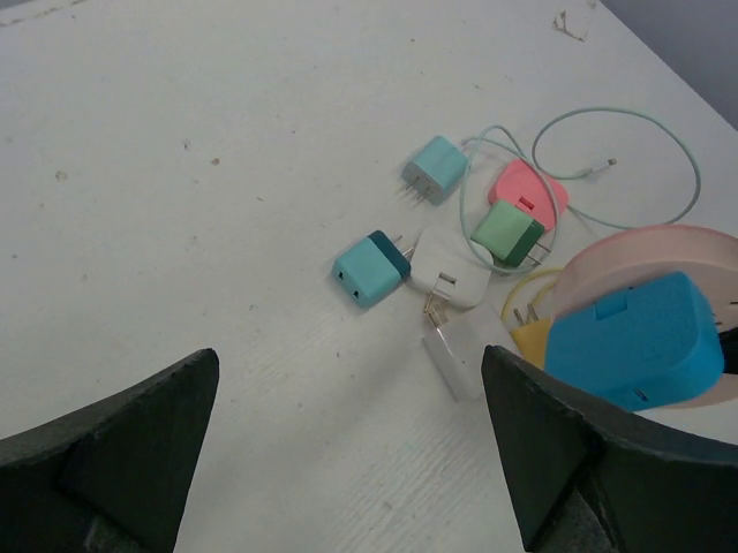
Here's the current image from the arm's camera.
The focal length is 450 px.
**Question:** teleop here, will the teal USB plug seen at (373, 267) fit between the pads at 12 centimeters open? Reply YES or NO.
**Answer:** YES

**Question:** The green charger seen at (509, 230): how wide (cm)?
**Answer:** 4.5 centimeters

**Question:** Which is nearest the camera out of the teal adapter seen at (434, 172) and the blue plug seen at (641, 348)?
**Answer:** The blue plug

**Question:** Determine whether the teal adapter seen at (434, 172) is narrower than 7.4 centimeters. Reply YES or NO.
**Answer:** YES

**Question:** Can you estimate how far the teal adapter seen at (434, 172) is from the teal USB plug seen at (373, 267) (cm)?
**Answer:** 10.5 centimeters

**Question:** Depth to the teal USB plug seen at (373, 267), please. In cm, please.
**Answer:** 32.8 centimeters

